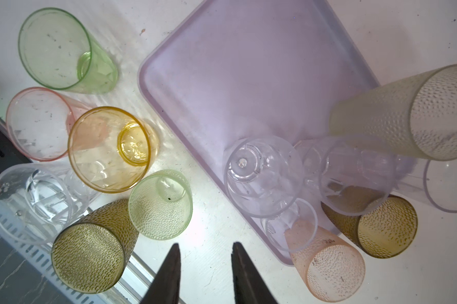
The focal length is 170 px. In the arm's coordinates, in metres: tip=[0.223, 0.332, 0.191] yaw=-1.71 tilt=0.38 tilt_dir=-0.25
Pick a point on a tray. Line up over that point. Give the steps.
Tray: at (250, 71)
Going straight down, the gripper lands at: (202, 177)
Gap right in the image ≈ 0.071 m
Gap up in the image ≈ 0.150 m
Image right, in the arm's axes = (cos(yaw), sin(yaw)) = (cos(-1.71), sin(-1.71)) = (-0.139, -0.990)
Image up, in the arm's axes = (-sin(yaw), cos(yaw)) = (0.990, -0.139)
Move = gap right · image right + gap up · image up = 0.071 · (-0.139, -0.990) + 0.150 · (0.990, -0.139) = (0.139, -0.091) m
Goal = tip + move = (0.223, 0.332) + (0.139, -0.091) = (0.362, 0.241) m
Length of the move = √(0.139² + (-0.091)²) = 0.166 m
Lined up to begin with (within 0.02 m)? 0.166 ≥ 0.02, so no
